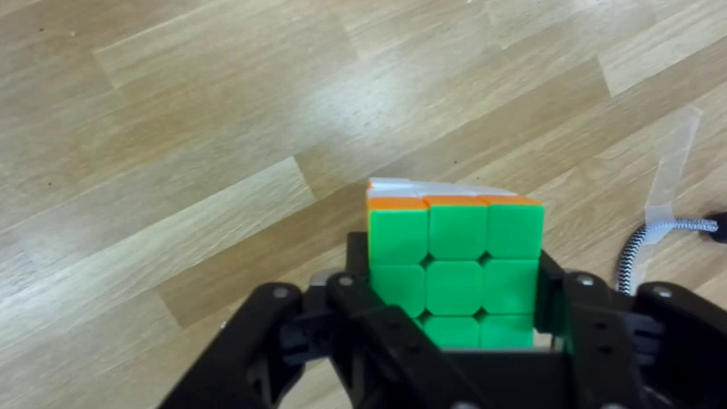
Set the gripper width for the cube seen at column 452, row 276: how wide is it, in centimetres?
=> 1.9 centimetres
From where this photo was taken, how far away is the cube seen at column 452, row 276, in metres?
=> 0.140 metres
